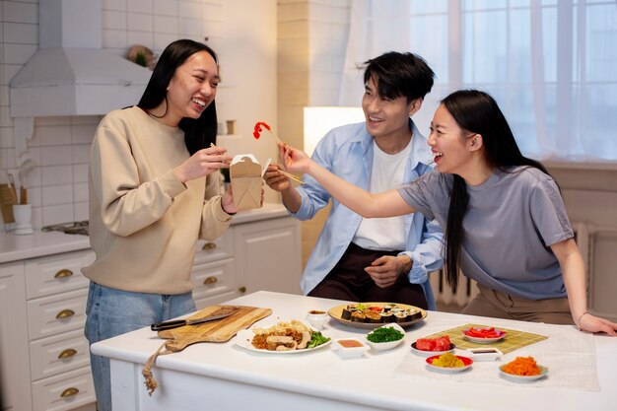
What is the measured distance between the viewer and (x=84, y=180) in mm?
4352

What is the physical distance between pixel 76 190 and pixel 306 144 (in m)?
1.31

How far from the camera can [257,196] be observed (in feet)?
8.64

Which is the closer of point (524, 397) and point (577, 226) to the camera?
point (524, 397)

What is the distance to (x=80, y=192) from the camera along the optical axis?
4332mm

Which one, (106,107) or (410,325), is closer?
(410,325)

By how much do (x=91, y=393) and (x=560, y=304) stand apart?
2259 millimetres

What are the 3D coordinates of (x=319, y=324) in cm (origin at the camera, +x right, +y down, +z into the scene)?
(3, 35, 239)

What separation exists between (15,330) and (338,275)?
4.77 ft

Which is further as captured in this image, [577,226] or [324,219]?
[324,219]

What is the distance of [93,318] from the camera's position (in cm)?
264

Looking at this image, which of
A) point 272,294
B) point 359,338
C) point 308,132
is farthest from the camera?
point 308,132

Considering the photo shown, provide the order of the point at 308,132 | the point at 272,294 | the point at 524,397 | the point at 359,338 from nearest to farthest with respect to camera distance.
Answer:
the point at 524,397 → the point at 359,338 → the point at 272,294 → the point at 308,132

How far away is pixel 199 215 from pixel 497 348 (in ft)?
3.63

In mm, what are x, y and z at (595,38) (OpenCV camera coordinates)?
(1528, -886, 4395)

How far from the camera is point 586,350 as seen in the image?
2.17 meters

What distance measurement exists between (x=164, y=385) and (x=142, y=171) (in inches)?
29.7

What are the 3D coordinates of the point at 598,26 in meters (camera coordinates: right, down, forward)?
(1.54, -0.95, 4.38)

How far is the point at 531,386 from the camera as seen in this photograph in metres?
1.88

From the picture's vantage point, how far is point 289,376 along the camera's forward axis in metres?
1.97

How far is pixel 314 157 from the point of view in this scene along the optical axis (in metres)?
3.29

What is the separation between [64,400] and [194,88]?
6.02 ft

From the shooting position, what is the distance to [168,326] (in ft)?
7.77
